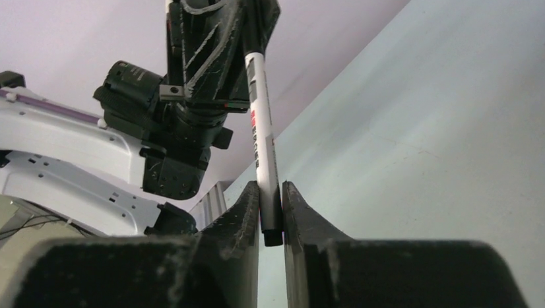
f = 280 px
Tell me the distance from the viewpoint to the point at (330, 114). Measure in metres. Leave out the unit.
0.586
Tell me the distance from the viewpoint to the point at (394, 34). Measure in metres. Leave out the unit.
0.624
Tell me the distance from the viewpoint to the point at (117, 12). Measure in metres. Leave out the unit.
0.586
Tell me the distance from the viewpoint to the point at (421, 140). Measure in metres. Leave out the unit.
0.370
